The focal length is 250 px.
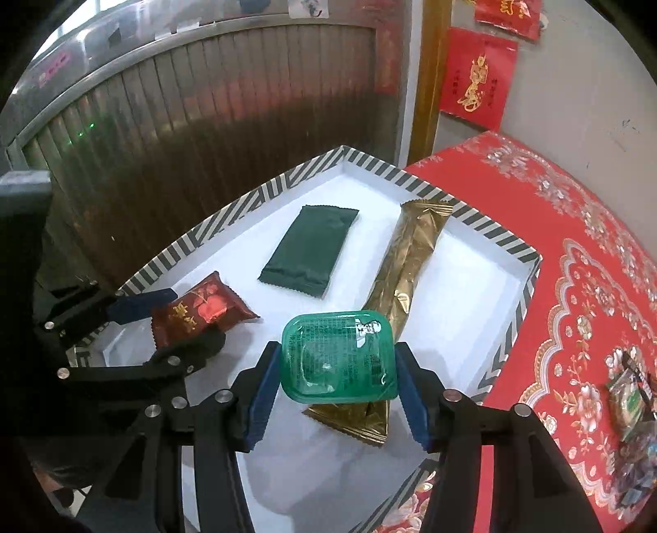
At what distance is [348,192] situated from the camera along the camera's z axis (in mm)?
250

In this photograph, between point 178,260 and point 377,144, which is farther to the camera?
point 377,144

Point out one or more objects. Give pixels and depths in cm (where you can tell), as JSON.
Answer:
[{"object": "red patterned cloth", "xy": [575, 254]}, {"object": "green jelly cup", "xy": [339, 359], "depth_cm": 10.9}, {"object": "long gold packet", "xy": [407, 267], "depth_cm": 15.1}]

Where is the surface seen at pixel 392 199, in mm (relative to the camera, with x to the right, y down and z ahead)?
(58, -83, 239)

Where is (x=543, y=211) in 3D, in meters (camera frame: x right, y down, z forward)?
(0.290, -0.099, 0.253)

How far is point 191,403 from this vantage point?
0.441ft

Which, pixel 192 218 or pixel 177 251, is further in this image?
pixel 192 218

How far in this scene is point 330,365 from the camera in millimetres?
108

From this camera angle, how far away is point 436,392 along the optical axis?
76 millimetres

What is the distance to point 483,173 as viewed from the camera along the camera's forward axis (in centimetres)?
29.6

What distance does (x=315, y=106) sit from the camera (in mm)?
370

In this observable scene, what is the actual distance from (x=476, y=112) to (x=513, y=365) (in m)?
0.596

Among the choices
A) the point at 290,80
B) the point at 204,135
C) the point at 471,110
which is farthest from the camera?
the point at 471,110

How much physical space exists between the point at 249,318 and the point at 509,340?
6.70 inches

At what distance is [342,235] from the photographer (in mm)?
205

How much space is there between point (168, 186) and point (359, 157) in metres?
0.266

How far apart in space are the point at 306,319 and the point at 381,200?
16.8 centimetres

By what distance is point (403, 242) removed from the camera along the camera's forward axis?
164 mm
